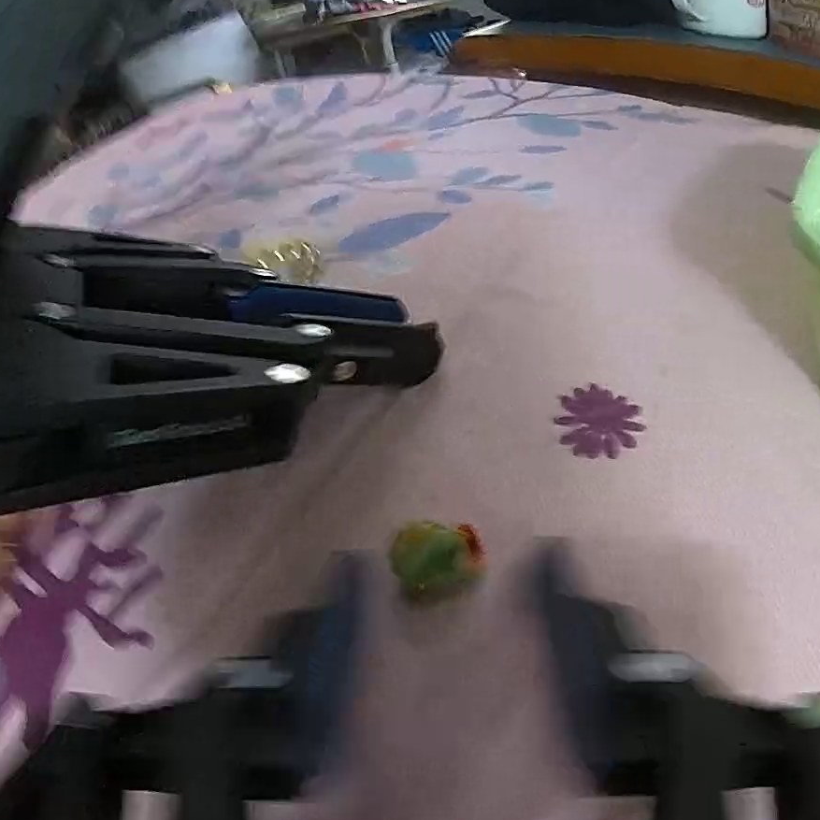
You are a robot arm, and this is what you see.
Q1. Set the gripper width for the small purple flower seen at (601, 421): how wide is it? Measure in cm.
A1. 2.2 cm.

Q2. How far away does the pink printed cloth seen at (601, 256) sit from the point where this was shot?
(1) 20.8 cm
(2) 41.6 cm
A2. 1

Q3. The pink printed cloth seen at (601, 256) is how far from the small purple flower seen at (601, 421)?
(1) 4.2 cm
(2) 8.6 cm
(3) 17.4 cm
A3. 2

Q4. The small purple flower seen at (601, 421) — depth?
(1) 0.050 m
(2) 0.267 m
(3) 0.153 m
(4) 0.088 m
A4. 3

